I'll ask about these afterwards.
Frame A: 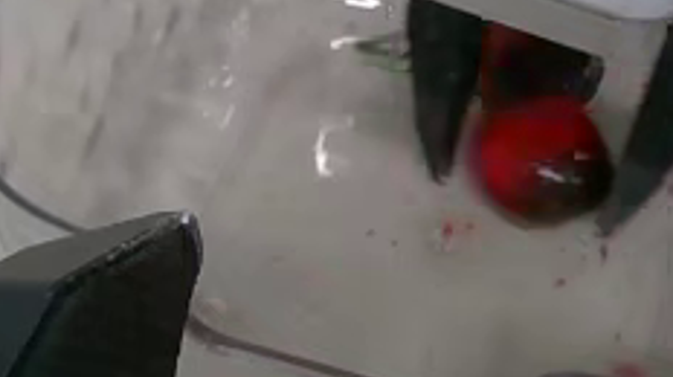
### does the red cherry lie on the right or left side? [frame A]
Right.

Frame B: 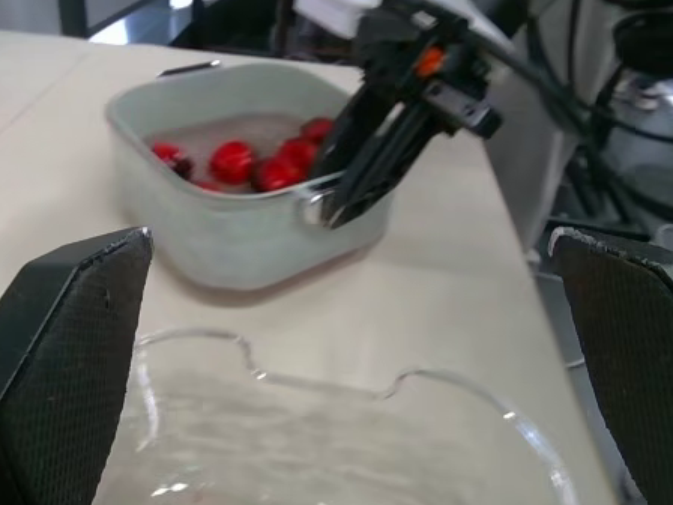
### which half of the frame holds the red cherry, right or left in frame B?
Left.

